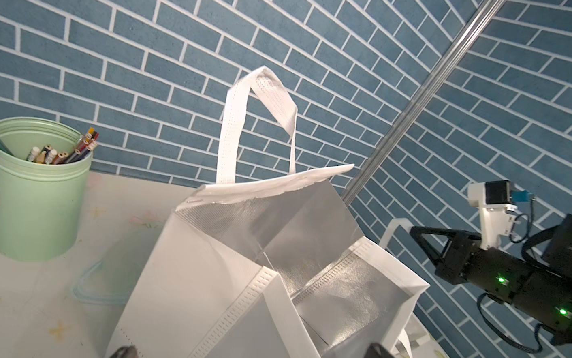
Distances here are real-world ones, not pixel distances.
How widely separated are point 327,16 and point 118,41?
430mm

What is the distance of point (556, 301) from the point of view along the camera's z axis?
1.143 ft

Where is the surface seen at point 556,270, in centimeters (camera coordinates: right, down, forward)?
(30.3, 9.8, 35.0)

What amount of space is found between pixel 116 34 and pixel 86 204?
0.285 m

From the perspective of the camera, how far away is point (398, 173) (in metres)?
0.963

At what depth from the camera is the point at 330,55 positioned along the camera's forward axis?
0.697 metres

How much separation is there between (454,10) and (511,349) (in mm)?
807

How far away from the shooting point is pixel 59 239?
0.349m

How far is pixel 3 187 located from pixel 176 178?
15.55 inches

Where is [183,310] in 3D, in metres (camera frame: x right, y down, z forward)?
(-0.082, 0.098, 0.202)

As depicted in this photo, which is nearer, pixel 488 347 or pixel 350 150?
pixel 488 347

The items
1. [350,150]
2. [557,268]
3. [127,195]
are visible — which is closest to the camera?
[557,268]

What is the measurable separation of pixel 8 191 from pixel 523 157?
1.011 m

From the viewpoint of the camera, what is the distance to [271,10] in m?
0.562

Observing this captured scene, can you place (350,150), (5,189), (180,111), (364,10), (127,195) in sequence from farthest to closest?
1. (350,150)
2. (364,10)
3. (180,111)
4. (127,195)
5. (5,189)

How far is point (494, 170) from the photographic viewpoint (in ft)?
2.574

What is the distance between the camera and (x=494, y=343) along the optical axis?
2.355 feet

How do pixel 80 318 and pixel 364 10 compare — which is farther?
pixel 364 10

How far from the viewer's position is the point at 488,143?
2.637ft

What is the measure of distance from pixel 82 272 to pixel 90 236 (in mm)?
69

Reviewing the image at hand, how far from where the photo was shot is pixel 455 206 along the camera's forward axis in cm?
83.3

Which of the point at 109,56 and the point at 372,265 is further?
the point at 109,56

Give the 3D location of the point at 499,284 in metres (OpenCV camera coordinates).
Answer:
(0.270, 0.129, 0.384)
